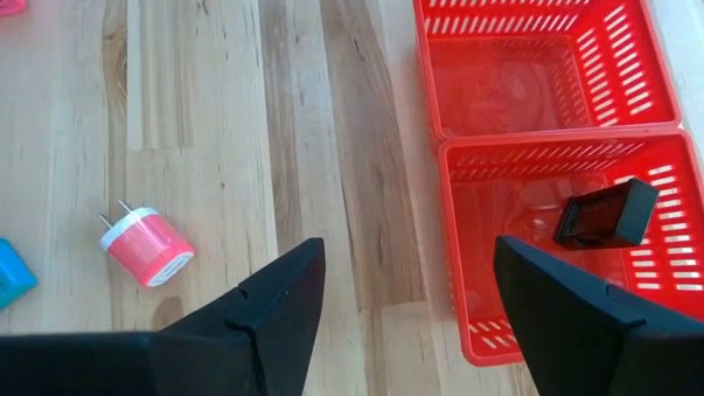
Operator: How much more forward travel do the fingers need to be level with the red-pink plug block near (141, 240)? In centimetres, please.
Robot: 8.1 centimeters
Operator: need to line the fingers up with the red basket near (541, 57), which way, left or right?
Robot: right
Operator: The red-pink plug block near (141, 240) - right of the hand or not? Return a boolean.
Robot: false
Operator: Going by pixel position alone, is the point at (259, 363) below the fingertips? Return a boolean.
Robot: true
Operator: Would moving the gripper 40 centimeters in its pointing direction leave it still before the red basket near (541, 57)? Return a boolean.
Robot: false
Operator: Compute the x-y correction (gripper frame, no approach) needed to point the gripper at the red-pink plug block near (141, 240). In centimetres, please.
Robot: 13.8 centimeters left; 4.2 centimeters down
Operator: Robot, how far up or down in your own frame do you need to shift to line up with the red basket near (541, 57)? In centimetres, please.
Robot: 4.6 centimeters up
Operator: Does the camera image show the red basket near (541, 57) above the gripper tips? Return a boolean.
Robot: true
